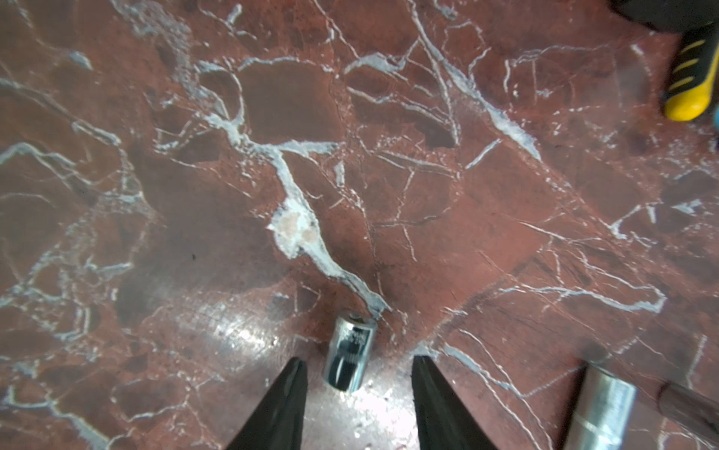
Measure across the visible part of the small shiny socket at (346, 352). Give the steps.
Physical span ≈ 1.7 cm
Endpoints: (329, 348), (368, 359)
Apparent span = √((368 − 329)² + (359 − 348)²) = 41 px
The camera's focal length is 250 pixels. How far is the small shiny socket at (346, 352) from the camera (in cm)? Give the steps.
Distance = focal length × physical span / apparent span = 250 × 1.7 / 41 = 10.4 cm
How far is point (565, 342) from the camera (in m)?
0.13
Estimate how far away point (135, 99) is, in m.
0.11
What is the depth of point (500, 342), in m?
0.12
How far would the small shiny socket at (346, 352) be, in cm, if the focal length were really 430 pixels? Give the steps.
Distance = focal length × physical span / apparent span = 430 × 1.7 / 41 = 17.8 cm
